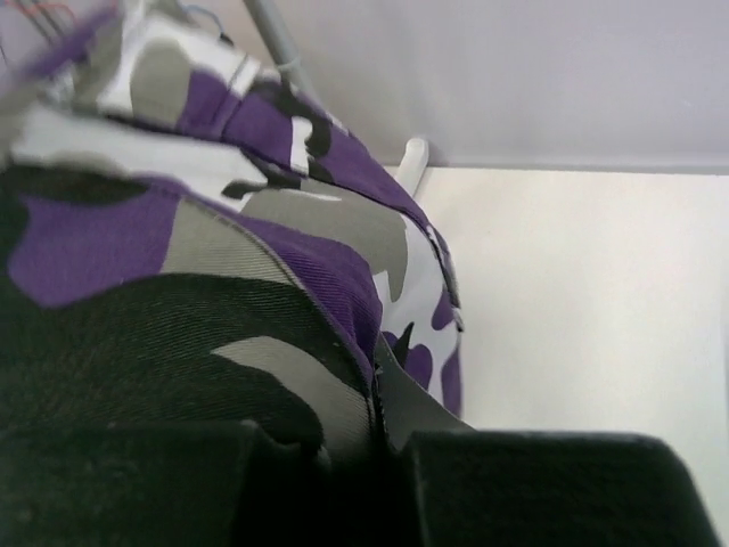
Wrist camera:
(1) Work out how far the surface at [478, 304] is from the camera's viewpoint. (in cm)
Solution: Around 47.5 cm.
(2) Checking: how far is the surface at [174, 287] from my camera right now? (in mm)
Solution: The camera is 86 mm from the surface at [174, 287].
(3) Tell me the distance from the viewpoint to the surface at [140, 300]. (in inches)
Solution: That's 3.3 in.
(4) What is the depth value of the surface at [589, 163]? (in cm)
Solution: That's 56.8 cm.
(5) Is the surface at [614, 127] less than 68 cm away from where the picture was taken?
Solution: yes
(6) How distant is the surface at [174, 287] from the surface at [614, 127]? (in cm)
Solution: They're about 57.4 cm apart.
